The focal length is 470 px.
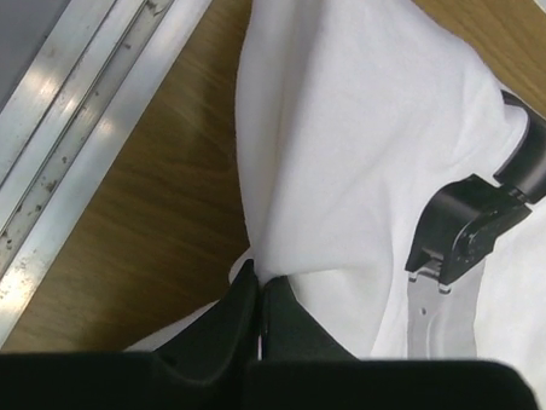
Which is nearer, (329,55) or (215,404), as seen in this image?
(215,404)

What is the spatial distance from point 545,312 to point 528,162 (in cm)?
9.2

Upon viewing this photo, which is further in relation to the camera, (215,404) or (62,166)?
(62,166)

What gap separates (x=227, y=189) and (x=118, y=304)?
6.9 cm

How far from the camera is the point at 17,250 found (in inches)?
7.70

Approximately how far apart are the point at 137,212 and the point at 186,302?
0.048 m

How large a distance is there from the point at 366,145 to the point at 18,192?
140 mm

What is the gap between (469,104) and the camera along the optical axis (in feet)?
0.585

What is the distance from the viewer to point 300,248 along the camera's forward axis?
0.143 m

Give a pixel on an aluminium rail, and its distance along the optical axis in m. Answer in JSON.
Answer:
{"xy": [64, 121], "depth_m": 0.192}

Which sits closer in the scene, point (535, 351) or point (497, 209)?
point (497, 209)

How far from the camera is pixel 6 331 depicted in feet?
0.651

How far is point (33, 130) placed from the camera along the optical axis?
18.8 cm

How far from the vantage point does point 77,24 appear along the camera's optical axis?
0.187 m

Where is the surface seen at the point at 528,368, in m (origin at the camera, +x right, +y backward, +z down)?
(0.140, -0.253, 0.089)

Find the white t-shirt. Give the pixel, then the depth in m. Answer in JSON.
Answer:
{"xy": [377, 110], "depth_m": 0.153}

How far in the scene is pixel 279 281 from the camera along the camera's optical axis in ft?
0.408

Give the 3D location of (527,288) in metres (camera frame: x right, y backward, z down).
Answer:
(0.130, -0.236, 0.042)

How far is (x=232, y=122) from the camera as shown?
0.675ft
